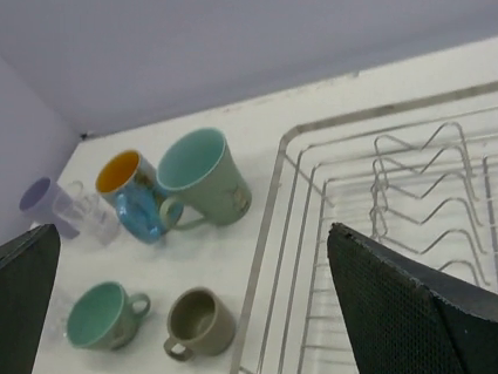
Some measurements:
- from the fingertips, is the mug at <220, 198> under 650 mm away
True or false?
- true
